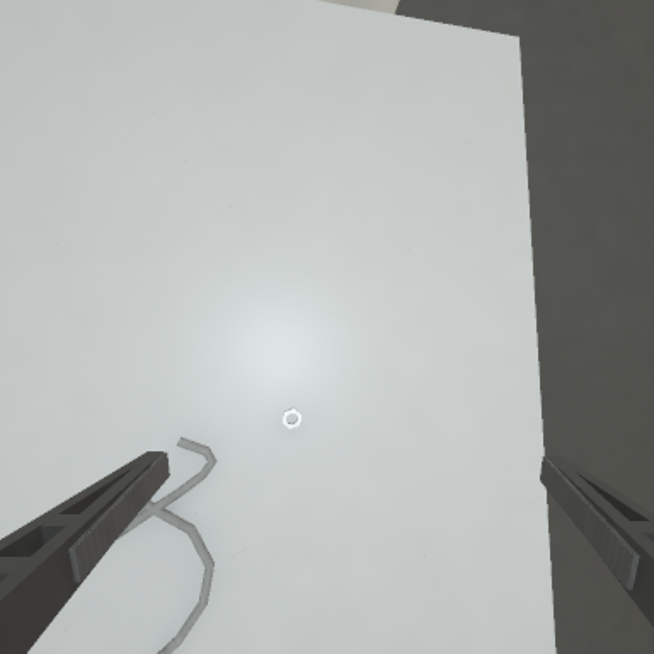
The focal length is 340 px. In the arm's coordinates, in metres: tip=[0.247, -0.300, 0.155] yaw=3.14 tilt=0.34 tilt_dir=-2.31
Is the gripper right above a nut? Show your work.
Nut: at (295, 423)
Spot straight below the gripper: (315, 403)
Gap right in the image ≈ -0.011 m
Gap up in the image ≈ -0.010 m
Image right, in the arm's axes = (cos(yaw), sin(yaw)) = (cos(3.14), sin(3.14)) = (-1.000, 0.002)
Image up, in the arm's axes = (-sin(yaw), cos(yaw)) = (-0.002, -1.000)
Move = gap right * image right + gap up * image up = -0.011 * (-1.000, 0.002) + (-0.010) * (-0.002, -1.000) = (0.011, 0.010) m
Goal = tip + move = (0.247, -0.300) + (0.011, 0.010) = (0.258, -0.290) m
Distance to move = sqrt(0.011^2 + 0.010^2) = 0.015 m
Lined up (within 0.02 m)? 0.015 < 0.02, so yes
